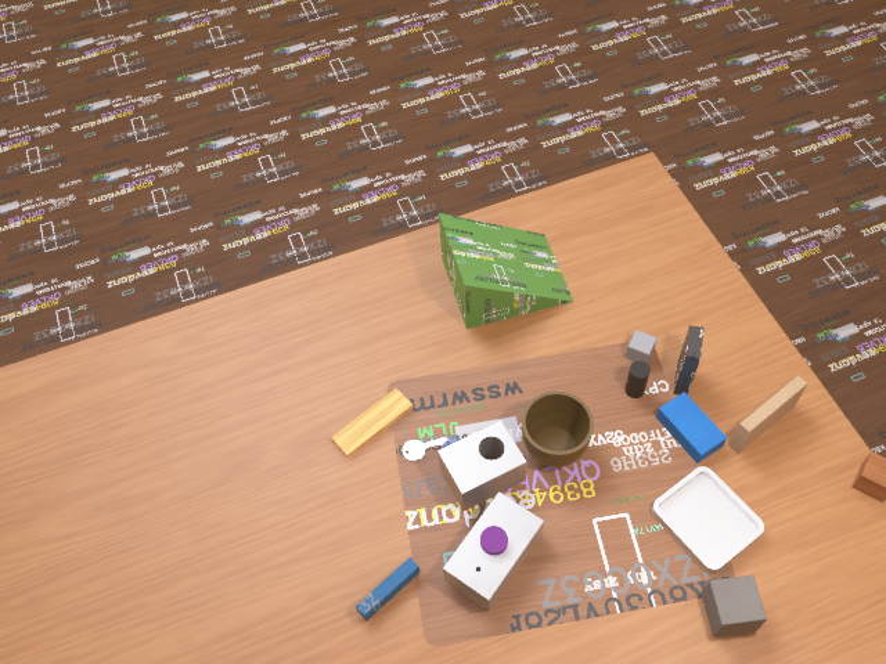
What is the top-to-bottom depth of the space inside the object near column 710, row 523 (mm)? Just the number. 8
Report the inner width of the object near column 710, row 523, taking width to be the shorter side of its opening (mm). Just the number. 66
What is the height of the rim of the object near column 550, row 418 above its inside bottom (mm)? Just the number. 52
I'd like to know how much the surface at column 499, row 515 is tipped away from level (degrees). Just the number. 0
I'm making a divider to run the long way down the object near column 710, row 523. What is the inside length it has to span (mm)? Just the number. 77
